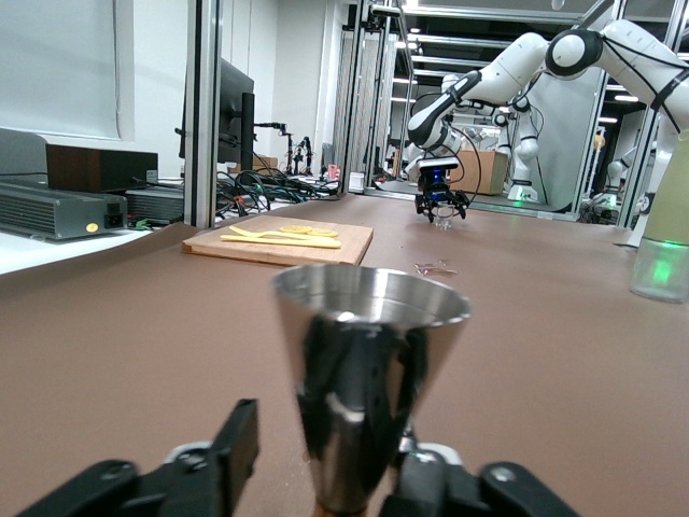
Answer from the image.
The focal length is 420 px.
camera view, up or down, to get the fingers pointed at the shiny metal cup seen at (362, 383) Up.
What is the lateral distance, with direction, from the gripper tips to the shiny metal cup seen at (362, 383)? Right 0.5 in.
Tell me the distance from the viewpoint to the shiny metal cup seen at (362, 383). About 3.7 in.
